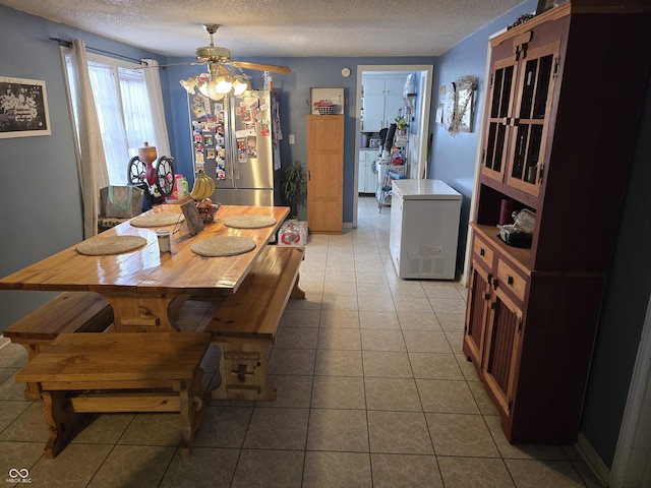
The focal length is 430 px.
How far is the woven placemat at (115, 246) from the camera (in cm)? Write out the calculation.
Edge pixels: (75, 248), (146, 242)
Physical size ≈ 41.1 cm
Size in pixels = √((146 - 75)² + (248 - 242)²) = 71 px
Distance = focal length · physical size / size in pixels = 430 · 41.1 / 71 = 248.9 cm
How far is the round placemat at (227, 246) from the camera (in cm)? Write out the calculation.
Edge pixels: (191, 246), (256, 246)
Physical size ≈ 37.2 cm
Size in pixels = 256 - 191 = 65 px
Distance = focal length · physical size / size in pixels = 430 · 37.2 / 65 = 246.1 cm
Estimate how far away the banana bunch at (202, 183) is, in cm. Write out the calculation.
Edge pixels: (202, 170), (202, 200)
Physical size ≈ 20.3 cm
Size in pixels = 200 - 170 = 30 px
Distance = focal length · physical size / size in pixels = 430 · 20.3 / 30 = 291.0 cm
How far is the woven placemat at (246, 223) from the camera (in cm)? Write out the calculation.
Edge pixels: (224, 223), (276, 221)
Physical size ≈ 37.2 cm
Size in pixels = √((276 - 224)² + (223 - 221)²) = 52 px
Distance = focal length · physical size / size in pixels = 430 · 37.2 / 52 = 307.6 cm
